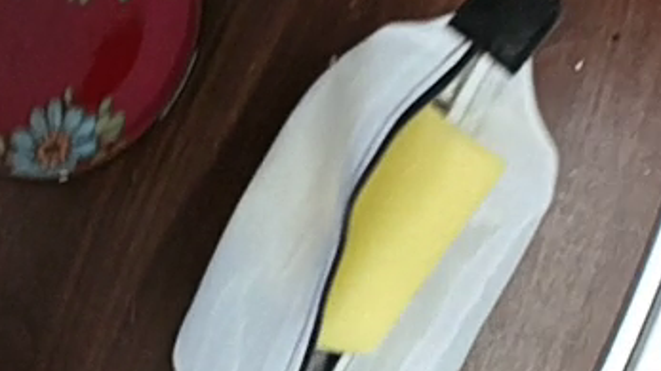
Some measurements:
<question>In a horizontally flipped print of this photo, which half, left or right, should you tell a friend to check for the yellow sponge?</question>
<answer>Left</answer>
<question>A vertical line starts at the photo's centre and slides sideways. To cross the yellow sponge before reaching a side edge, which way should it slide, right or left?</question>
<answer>Right</answer>
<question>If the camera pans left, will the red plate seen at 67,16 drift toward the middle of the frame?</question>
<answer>Yes</answer>
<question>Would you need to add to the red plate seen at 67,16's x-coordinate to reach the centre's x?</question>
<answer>Yes</answer>
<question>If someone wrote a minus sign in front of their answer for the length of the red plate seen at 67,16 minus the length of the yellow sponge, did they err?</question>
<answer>Yes</answer>
